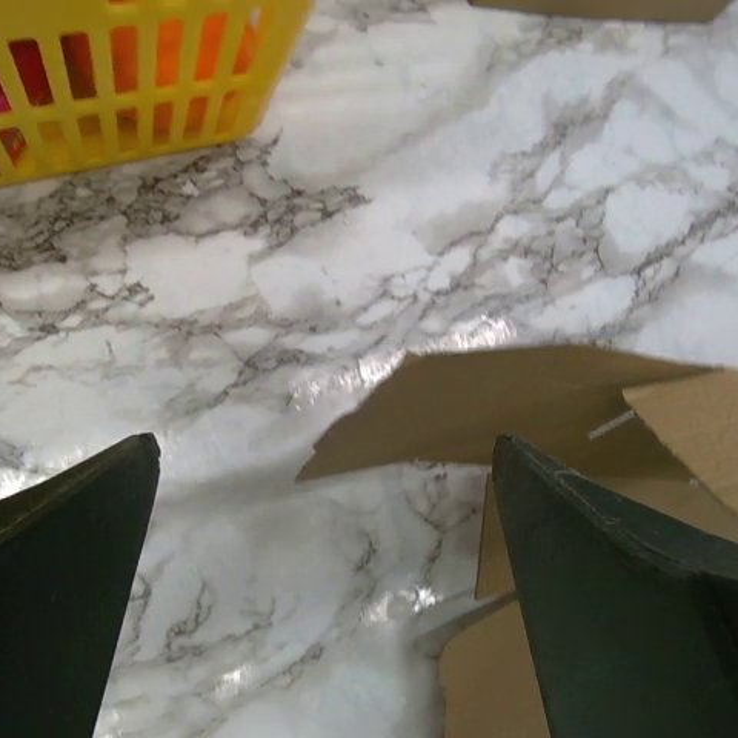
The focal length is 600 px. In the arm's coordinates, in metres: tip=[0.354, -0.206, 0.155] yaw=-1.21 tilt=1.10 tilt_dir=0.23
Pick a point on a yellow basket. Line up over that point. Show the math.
Yellow basket: pixel (196, 80)
Going straight down, the gripper lands at: (257, 477)
Error right in the picture ≈ -0.036 m
Error up in the picture ≈ 0.145 m
Picture right, in the arm's axes = (cos(yaw), sin(yaw)) = (cos(-1.21), sin(-1.21)) = (0.353, -0.936)
Picture up, in the arm's axes = (-sin(yaw), cos(yaw)) = (0.936, 0.353)
Move = error right × picture right + error up × picture up = -0.036 × (0.353, -0.936) + 0.145 × (0.936, 0.353) = (0.123, 0.085) m
New position = tip + move = (0.354, -0.206) + (0.123, 0.085) = (0.477, -0.121) m
Length of the move = √(0.123² + 0.085²) = 0.150 m
Already lined up (within 0.02 m)? 0.150 ≥ 0.02, so no
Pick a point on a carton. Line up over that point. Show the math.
Carton: pixel (718, 446)
Going straight down, the gripper lands at: (257, 477)
Error right in the picture ≈ 0.126 m
Error up in the picture ≈ 0.005 m
Picture right, in the arm's axes = (cos(yaw), sin(yaw)) = (cos(-1.21), sin(-1.21)) = (0.353, -0.936)
Picture up, in the arm's axes = (-sin(yaw), cos(yaw)) = (0.936, 0.353)
Move = error right × picture right + error up × picture up = 0.126 × (0.353, -0.936) + 0.005 × (0.936, 0.353) = (0.049, -0.116) m
New position = tip + move = (0.354, -0.206) + (0.049, -0.116) = (0.403, -0.322) m
Length of the move = √(0.049² + (-0.116)²) = 0.126 m
Already lined up (within 0.02 m)? 0.126 ≥ 0.02, so no
